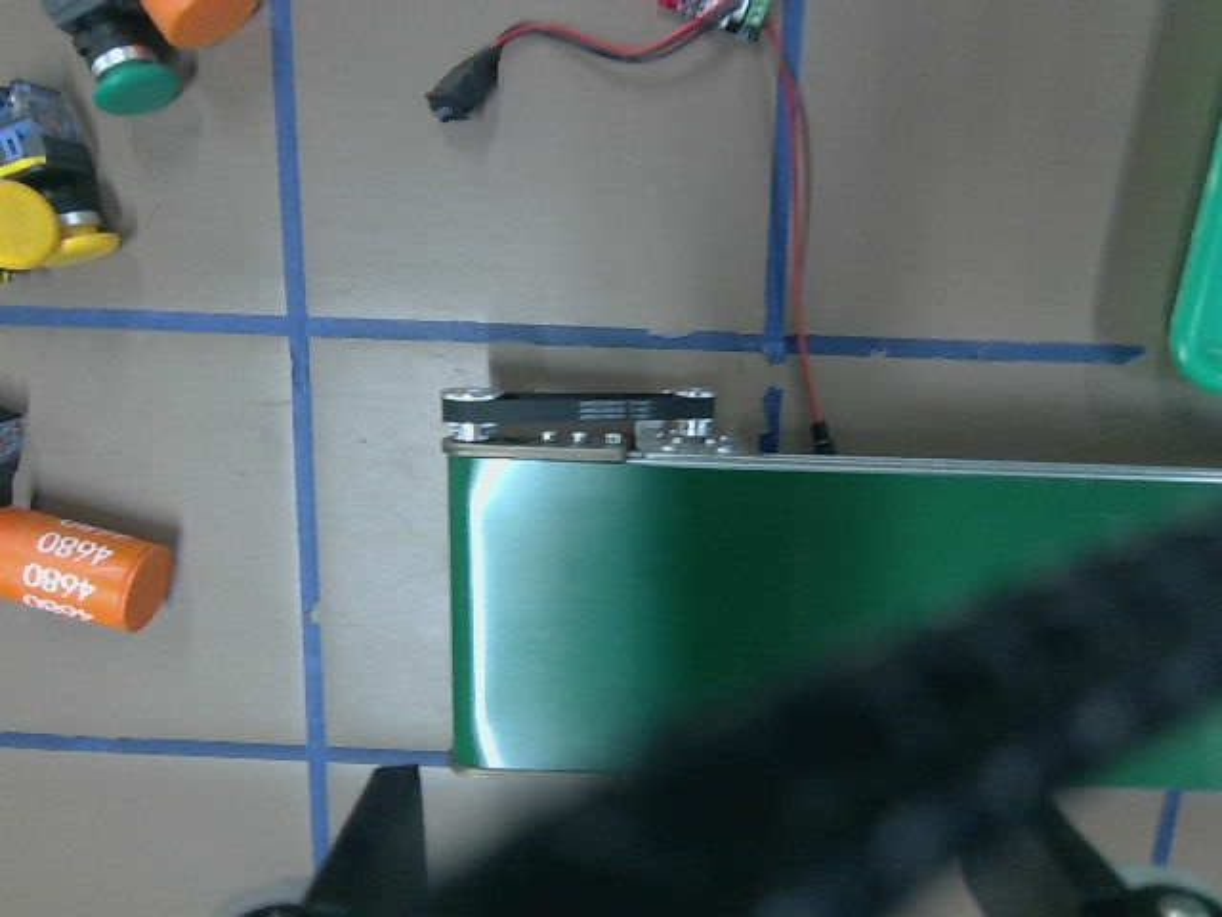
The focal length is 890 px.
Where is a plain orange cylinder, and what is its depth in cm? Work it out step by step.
Pixel: (79, 572)
Endpoints: (67, 618), (90, 525)
Size in pixels = sqrt((90 - 67)^2 + (618 - 525)^2) = 96 px
True size: about 4.6 cm
Distance from the camera = focal length * true size / size in pixels = 890 * 4.6 / 96 = 42.6 cm
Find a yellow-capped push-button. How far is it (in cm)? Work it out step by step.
Pixel: (27, 218)
Endpoints: (30, 190), (30, 268)
Size in pixels = 268 - 190 = 78 px
True size: about 3.5 cm
Distance from the camera = focal length * true size / size in pixels = 890 * 3.5 / 78 = 39.9 cm
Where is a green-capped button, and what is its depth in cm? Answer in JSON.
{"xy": [138, 86], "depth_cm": 40.5}
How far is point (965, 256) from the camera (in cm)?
43.3
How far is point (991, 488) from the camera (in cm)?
38.3
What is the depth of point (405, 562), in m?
0.471
